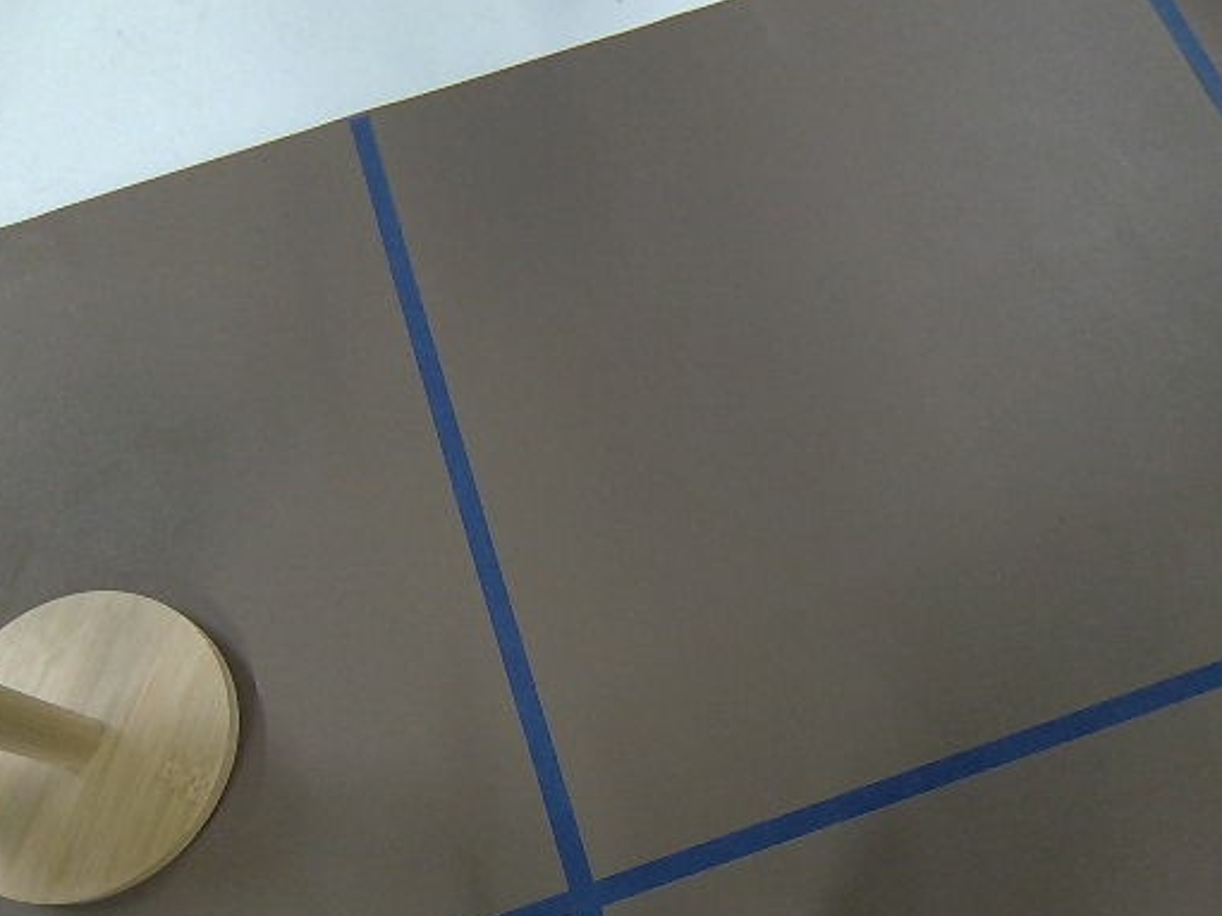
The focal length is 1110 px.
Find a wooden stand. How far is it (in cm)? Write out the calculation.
Pixel: (82, 744)
Edge pixels: (82, 594), (82, 900)
Size in pixels = 900 - 594 = 306 px
Physical size ≈ 12.6 cm
Distance = focal length · physical size / size in pixels = 1110 · 12.6 / 306 = 45.7 cm
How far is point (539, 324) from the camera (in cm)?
51.8
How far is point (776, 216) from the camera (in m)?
0.53
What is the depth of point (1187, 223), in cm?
51.6
